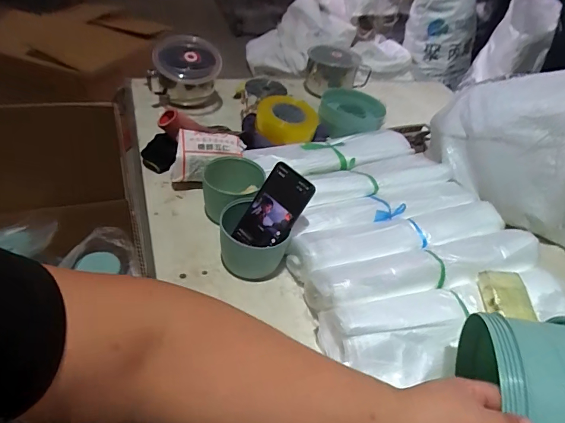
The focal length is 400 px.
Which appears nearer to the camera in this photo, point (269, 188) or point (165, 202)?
point (269, 188)

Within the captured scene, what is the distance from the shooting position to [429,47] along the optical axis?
174.0 centimetres

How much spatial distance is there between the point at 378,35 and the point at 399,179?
1.32m

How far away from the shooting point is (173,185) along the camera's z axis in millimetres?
707

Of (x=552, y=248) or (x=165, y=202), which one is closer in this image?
(x=165, y=202)

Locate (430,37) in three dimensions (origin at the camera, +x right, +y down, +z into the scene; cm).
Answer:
(62.9, -74.2, 170.5)

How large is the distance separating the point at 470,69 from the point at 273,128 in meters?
1.40

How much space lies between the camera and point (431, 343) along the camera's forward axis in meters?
0.50

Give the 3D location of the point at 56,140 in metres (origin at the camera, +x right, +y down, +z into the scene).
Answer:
(-0.480, -0.152, 0.846)

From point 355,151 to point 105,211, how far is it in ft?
1.83

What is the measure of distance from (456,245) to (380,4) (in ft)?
4.72

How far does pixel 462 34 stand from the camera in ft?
5.71

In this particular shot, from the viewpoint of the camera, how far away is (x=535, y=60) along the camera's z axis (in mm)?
1672

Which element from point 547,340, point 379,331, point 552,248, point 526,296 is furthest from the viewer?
point 552,248

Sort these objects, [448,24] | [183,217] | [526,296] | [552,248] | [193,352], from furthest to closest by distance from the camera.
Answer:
1. [448,24]
2. [552,248]
3. [183,217]
4. [526,296]
5. [193,352]

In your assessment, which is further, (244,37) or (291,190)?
(244,37)

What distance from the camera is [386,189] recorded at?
28.30 inches

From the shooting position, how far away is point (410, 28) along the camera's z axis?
173.0 centimetres

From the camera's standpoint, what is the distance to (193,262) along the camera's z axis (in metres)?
0.59

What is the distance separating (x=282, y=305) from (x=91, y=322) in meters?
0.36

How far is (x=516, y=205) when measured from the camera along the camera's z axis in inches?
28.23

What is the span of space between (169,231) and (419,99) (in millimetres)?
755

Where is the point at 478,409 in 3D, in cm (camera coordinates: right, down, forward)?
(15.6, 15.8, 32.0)
